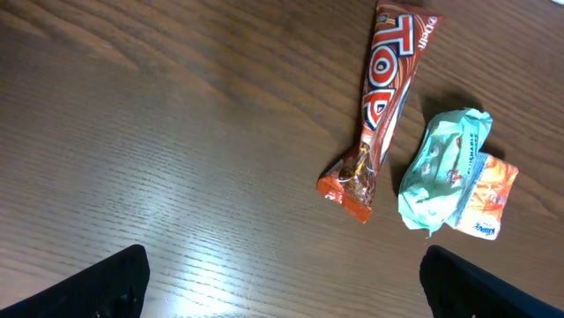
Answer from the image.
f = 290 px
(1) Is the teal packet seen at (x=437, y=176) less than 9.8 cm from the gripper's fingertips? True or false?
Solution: false
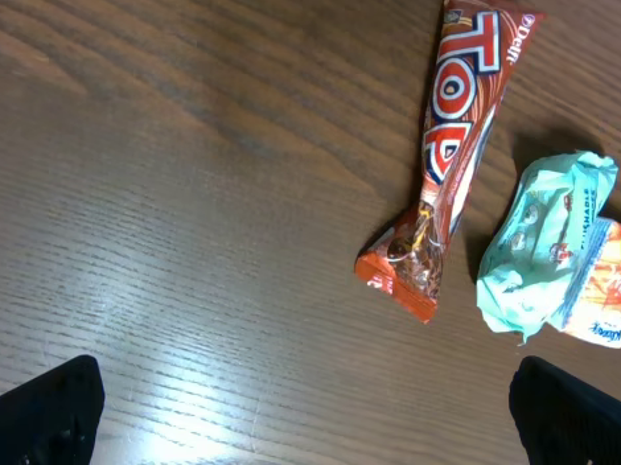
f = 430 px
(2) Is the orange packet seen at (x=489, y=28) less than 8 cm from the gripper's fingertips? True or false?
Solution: false
